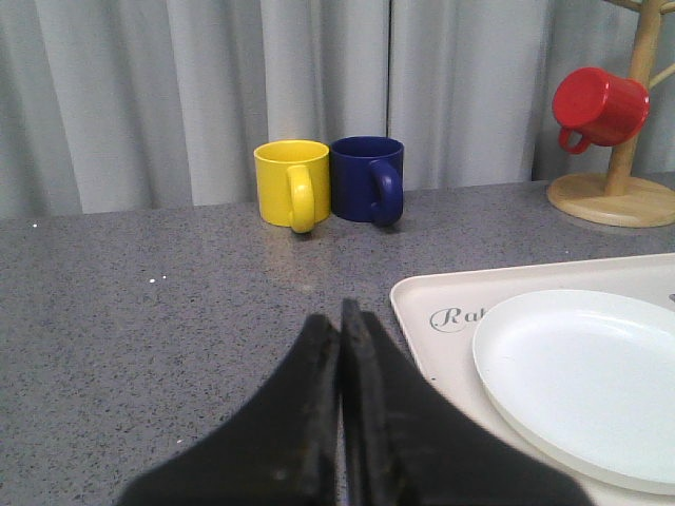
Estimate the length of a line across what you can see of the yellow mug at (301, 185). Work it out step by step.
True span ~ 8.3 cm
Opposite edges: (257, 187), (328, 185)
Span in the image = sqrt((328 - 257)**2 + (187 - 185)**2) = 71 px
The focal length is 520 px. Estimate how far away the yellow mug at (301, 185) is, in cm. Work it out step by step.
Depth = focal length * true span / span in the image = 520 * 8.3 / 71 = 60.8 cm
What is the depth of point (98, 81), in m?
0.599
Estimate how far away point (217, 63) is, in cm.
61.1
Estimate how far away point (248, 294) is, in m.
0.476
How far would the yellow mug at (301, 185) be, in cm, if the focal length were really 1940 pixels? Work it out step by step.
Depth = focal length * true span / span in the image = 1940 * 8.3 / 71 = 226.8 cm
